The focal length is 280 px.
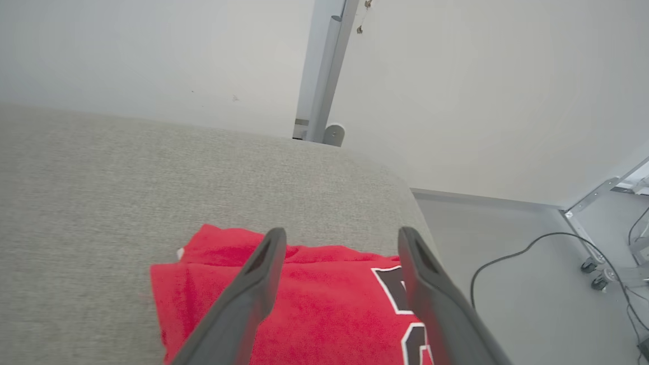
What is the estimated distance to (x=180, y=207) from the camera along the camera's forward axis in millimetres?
265

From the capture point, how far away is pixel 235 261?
0.684 feet

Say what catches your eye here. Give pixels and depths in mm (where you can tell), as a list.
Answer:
- loose black lead (549,236)
- white wall (480,70): 601 mm
- grey upright post (326,70): 541 mm

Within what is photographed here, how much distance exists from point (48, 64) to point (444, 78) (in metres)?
0.698

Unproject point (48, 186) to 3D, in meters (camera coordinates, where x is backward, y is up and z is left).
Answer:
(-0.242, -0.004, 0.242)

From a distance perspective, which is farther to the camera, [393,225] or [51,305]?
[393,225]

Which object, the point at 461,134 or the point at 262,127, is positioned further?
the point at 461,134

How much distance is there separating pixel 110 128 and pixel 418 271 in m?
0.370

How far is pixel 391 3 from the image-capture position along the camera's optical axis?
18.70 inches

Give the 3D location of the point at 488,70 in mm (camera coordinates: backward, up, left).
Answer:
(-604, 252, -367)

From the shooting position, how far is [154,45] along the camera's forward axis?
407 millimetres

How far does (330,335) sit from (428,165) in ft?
2.281

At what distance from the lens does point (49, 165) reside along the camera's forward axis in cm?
25.7

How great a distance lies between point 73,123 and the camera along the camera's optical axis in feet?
1.008

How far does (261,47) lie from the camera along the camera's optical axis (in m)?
0.440

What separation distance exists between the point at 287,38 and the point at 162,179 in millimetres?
291

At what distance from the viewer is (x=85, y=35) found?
0.381 meters
